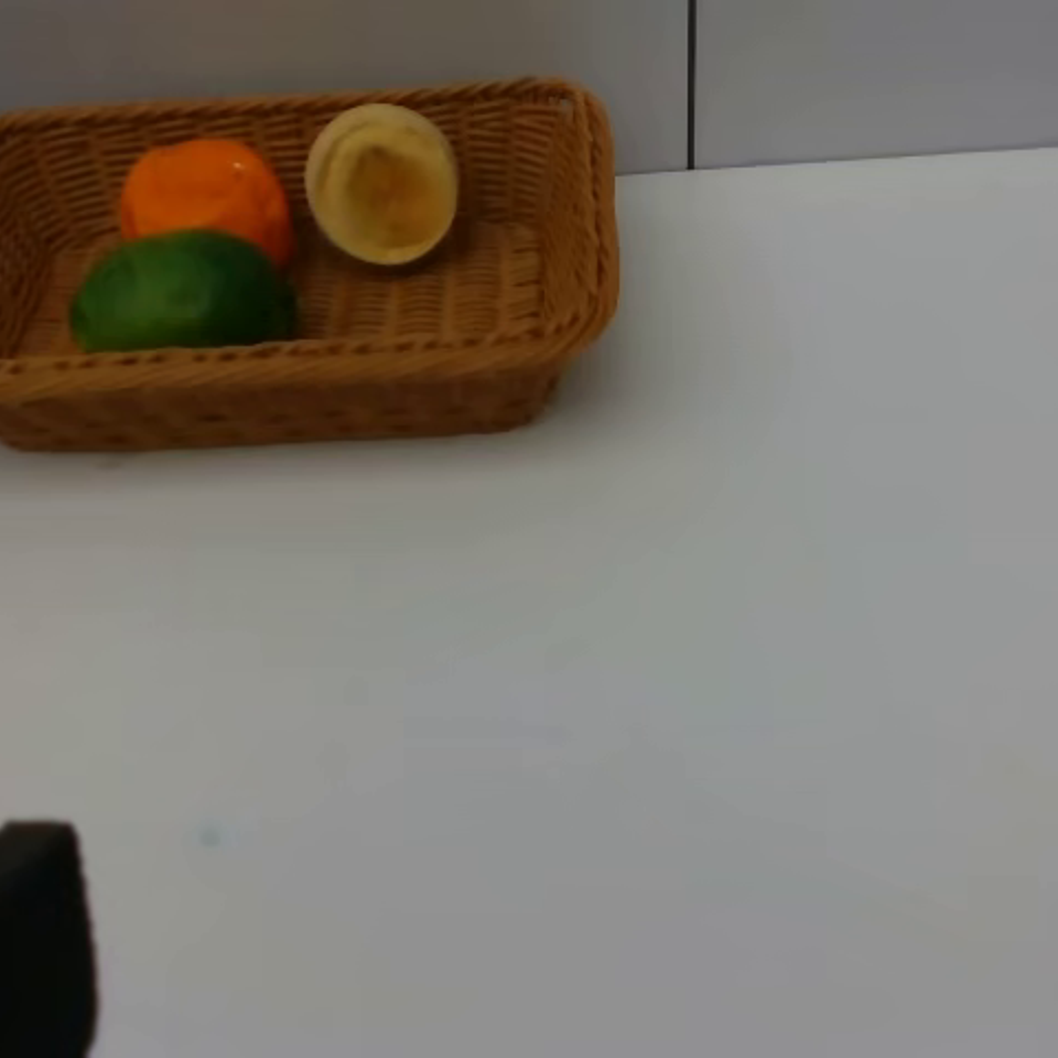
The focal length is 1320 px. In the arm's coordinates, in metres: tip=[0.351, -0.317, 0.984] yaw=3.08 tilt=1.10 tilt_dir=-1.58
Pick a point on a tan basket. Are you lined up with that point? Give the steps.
Tan basket: pixel (347, 380)
Going straight down, the gripper lands: below the picture
Offset right in the picture ≈ -0.094 m
Offset up in the picture ≈ 0.300 m
Picture right, in the arm's axes = (cos(yaw), sin(yaw)) = (cos(3.08), sin(3.08)) = (-0.998, 0.062)
Picture up, in the arm's axes = (-sin(yaw), cos(yaw)) = (-0.062, -0.998)
Move = offset right × picture right + offset up × picture up = -0.094 × (-0.998, 0.062) + 0.300 × (-0.062, -0.998) = (0.075, -0.305) m
Goal = tip + move = (0.351, -0.317) + (0.075, -0.305) = (0.426, -0.622) m
Length of the move = √(0.075² + (-0.305)²) = 0.314 m
Lined up (within 0.02 m)? 0.314 ≥ 0.02, so no
